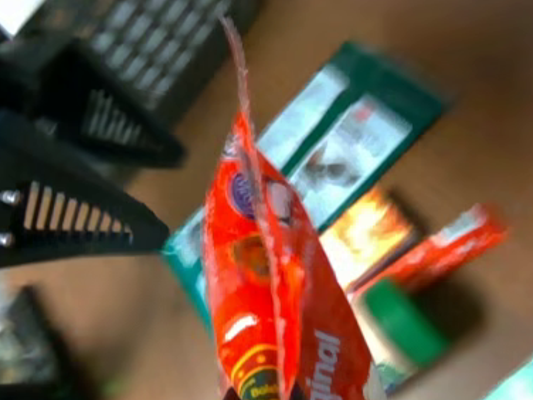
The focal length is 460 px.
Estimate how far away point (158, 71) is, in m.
0.505
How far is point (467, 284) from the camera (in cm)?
34.3
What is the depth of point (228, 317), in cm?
10.1
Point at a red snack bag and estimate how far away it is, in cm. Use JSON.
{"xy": [472, 234], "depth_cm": 34.3}
